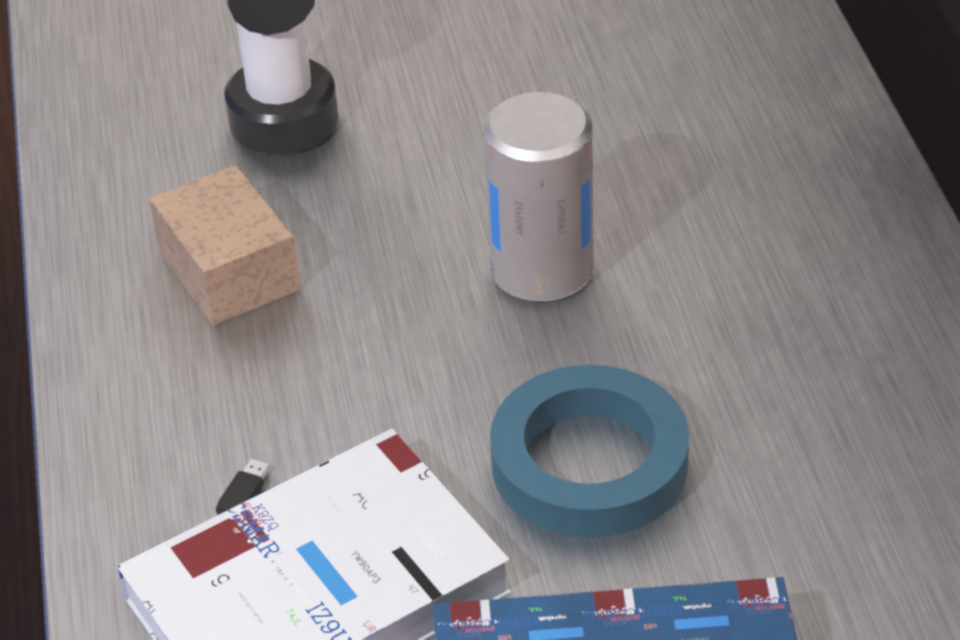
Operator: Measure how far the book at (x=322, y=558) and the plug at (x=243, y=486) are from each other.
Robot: It's about 0.09 m.
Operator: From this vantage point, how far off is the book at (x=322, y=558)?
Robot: Approximately 1.17 m.
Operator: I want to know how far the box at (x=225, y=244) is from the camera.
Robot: About 1.33 m.
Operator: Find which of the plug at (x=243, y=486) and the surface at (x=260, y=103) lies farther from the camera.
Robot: The surface at (x=260, y=103).
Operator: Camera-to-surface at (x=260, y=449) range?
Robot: The camera is 1.27 m from the surface at (x=260, y=449).
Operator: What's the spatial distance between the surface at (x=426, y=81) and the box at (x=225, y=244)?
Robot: Roughly 0.26 m in a straight line.
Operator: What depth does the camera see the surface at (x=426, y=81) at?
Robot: I'd say 1.52 m.
